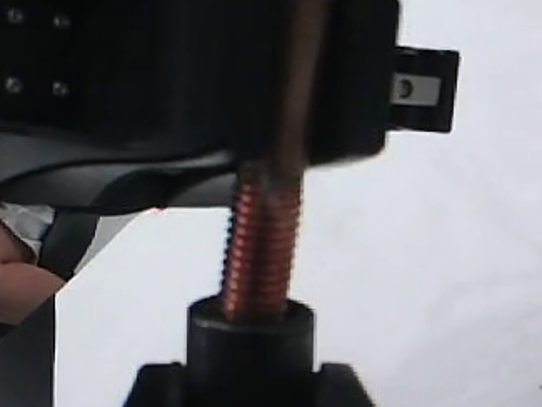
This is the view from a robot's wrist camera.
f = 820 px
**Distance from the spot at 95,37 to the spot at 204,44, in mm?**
24 millimeters

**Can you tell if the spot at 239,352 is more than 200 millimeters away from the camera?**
No

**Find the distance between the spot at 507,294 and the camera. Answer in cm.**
36.9 centimeters

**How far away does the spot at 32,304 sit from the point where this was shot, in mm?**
1655 millimeters

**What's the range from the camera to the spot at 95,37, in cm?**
11.7 centimeters

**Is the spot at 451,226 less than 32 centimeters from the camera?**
No

